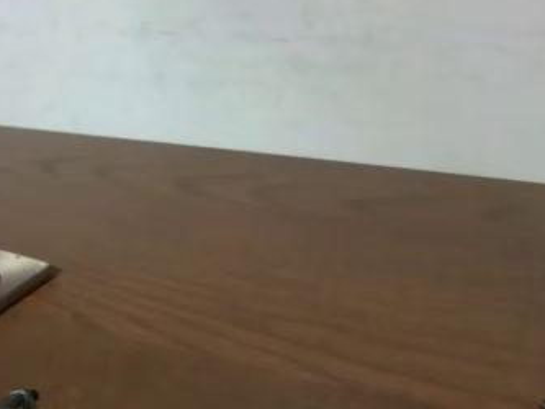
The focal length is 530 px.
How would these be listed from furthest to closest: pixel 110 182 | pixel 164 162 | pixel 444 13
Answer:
1. pixel 164 162
2. pixel 110 182
3. pixel 444 13

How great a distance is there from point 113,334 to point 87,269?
96mm

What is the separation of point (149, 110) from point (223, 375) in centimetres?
44.8

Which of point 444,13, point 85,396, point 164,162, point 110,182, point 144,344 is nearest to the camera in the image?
point 85,396

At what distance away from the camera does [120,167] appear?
0.64 metres

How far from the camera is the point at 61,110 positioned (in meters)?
0.75

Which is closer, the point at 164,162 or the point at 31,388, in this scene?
the point at 31,388

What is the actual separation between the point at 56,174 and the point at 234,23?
10.58 inches

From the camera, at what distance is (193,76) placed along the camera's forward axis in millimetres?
652

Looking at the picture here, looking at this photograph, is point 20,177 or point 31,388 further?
point 20,177

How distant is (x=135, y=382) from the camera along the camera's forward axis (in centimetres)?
33.1

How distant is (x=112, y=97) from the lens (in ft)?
2.32

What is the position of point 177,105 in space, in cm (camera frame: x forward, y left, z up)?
(67.8, 11.8, 12.4)

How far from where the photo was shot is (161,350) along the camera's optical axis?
35.6 centimetres

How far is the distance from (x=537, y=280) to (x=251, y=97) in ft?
1.24

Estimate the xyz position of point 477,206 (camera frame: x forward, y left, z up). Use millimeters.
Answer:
(520, -204, -3)

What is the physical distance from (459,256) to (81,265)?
0.32 meters

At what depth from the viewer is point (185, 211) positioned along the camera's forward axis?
1.747 ft

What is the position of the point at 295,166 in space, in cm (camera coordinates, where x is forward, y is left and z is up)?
(62.4, -2.7, 4.4)

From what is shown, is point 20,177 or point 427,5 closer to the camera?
point 427,5

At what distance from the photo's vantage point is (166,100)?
26.78 inches

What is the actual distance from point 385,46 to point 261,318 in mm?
330

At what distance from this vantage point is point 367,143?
2.006ft
